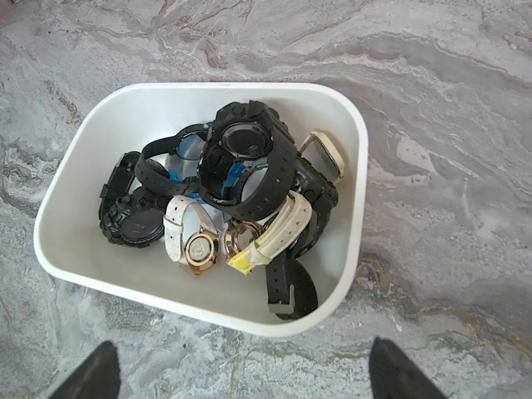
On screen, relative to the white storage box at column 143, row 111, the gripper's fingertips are lower.
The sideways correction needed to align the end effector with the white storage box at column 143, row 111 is 0.10 metres left.
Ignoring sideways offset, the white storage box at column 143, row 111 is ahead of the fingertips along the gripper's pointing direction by 0.25 metres.
